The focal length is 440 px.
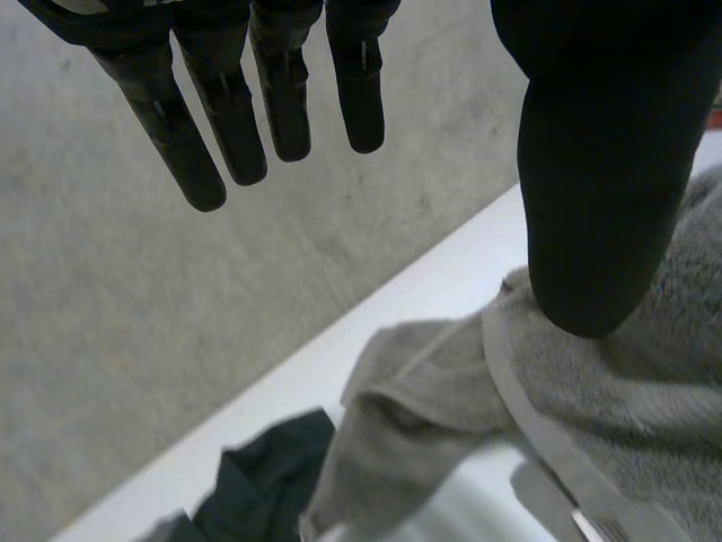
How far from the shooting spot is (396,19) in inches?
28.32

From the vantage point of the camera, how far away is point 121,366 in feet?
1.971

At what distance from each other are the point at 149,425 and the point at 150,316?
154mm

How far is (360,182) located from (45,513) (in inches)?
25.06

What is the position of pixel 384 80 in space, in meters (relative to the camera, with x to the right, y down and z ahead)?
(0.036, -0.316, 0.719)

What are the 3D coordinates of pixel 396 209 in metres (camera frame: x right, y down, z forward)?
(0.058, -0.110, 0.744)

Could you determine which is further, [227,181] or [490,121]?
[490,121]

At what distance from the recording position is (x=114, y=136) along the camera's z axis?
0.579 m

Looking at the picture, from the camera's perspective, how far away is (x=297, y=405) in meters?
0.517

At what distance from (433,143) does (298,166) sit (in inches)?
9.64

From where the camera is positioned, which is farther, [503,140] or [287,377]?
[503,140]

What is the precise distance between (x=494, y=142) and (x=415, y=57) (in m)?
0.209

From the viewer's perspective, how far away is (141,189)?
59.5 centimetres

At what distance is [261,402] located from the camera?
58.9 cm

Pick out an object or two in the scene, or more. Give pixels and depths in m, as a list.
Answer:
- paler wall (135, 339): 0.606 m

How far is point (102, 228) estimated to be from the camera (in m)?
0.581

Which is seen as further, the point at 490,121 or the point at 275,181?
the point at 490,121

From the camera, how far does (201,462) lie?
54.3cm
